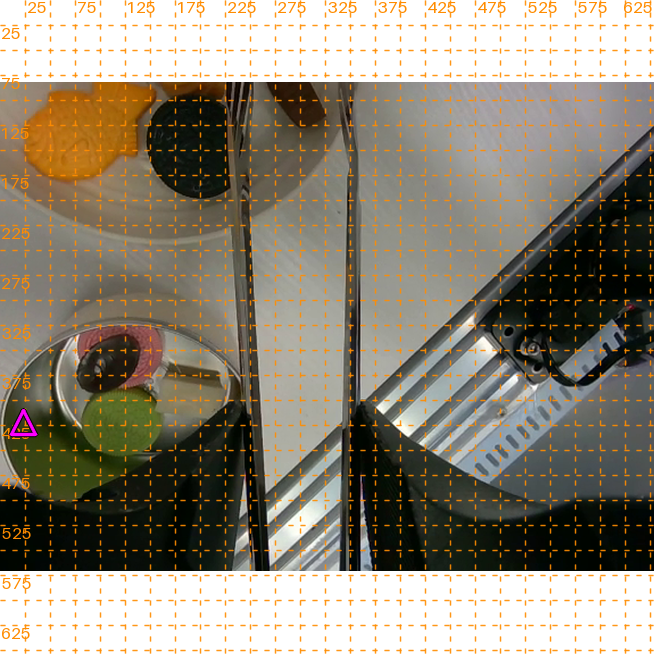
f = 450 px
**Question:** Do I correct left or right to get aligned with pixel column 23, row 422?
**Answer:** Left

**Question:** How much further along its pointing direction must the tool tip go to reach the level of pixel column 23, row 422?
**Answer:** About 3.0 cm

